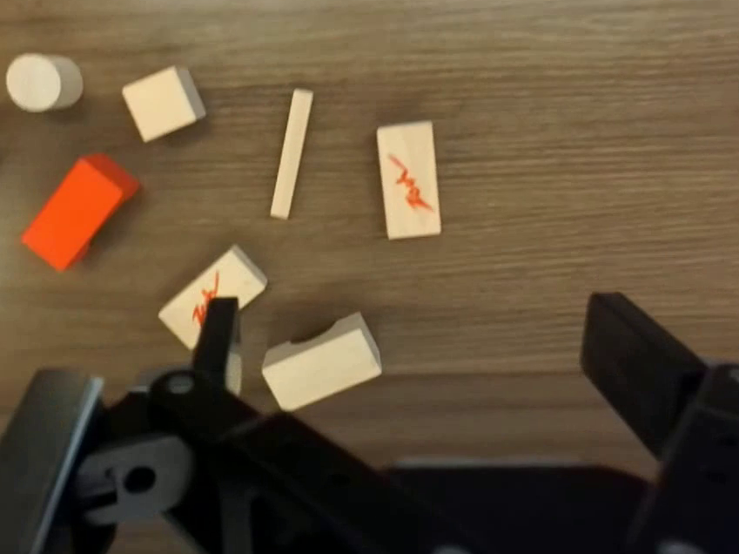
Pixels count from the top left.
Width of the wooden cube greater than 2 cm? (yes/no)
Yes
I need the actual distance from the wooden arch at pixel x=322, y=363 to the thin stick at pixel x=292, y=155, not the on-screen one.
Measured point to point, the wooden arch and the thin stick are 11.4 cm apart.
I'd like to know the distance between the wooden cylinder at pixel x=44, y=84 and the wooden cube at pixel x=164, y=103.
Going straight from the wooden cylinder to the wooden cube covers 5.8 cm.
